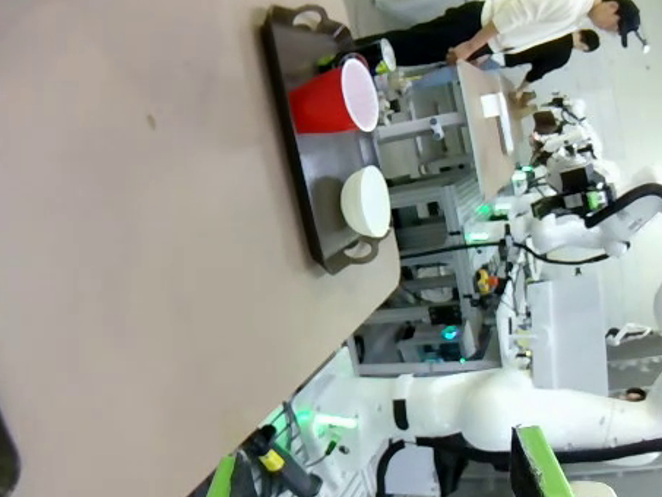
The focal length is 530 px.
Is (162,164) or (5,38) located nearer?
(5,38)

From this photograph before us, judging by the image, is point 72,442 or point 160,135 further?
point 160,135

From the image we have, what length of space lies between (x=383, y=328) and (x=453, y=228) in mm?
1010

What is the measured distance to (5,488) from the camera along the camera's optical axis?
0.28 meters

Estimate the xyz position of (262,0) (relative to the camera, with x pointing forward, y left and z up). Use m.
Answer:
(0.698, 0.101, 0.352)

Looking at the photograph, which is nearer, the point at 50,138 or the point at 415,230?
the point at 50,138

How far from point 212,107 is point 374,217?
334mm

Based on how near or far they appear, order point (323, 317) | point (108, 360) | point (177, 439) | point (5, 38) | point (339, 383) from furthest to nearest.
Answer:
point (339, 383)
point (323, 317)
point (177, 439)
point (108, 360)
point (5, 38)

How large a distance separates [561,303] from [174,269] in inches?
92.29

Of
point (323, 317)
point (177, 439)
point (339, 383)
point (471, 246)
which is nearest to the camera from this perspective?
point (177, 439)

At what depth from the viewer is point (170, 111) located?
0.52 metres

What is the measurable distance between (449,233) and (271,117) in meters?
1.69

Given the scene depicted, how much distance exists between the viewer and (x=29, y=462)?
0.33m

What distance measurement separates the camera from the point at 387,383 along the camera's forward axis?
0.94m

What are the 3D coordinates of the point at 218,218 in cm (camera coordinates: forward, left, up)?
(57.7, 12.4, 3.3)

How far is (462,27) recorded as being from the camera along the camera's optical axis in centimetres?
241.2

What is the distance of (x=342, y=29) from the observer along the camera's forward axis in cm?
86.6

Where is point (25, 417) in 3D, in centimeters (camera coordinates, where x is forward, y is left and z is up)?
(33.8, 23.0, -12.5)

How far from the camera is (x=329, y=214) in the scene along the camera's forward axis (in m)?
0.81

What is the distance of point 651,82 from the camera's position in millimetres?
3679

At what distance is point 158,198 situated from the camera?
0.50m

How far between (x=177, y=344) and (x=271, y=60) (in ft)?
1.32

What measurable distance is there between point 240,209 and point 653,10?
4.51 metres
